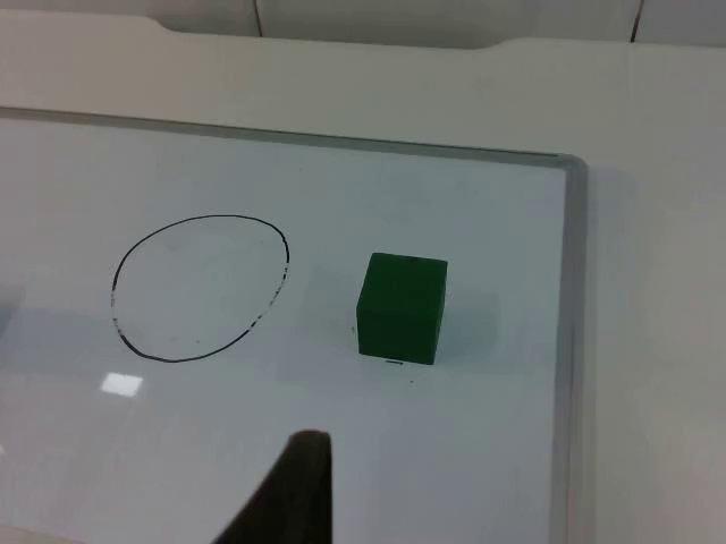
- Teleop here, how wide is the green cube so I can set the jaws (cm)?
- ~5.0 cm
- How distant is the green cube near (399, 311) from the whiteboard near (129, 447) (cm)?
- ~18.1 cm
